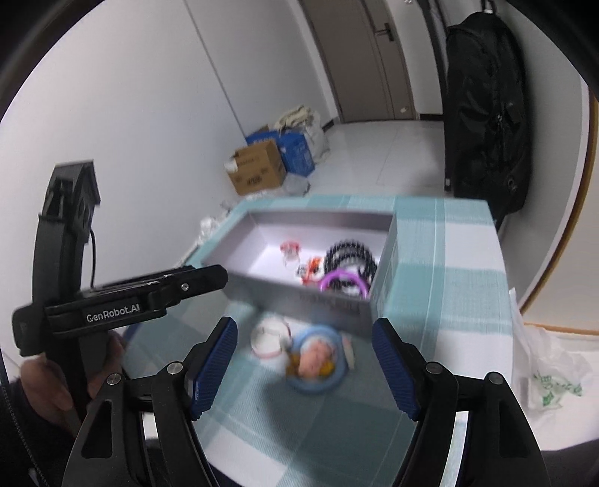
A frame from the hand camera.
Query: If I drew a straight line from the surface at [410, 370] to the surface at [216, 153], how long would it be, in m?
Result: 1.310 meters
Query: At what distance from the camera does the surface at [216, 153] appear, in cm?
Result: 109.6 centimeters
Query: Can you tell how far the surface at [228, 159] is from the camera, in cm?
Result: 117.3 centimeters
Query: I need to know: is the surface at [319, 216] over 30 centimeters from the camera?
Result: no
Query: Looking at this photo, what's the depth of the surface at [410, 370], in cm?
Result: 6.8 centimeters
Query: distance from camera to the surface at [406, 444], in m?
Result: 0.111 meters
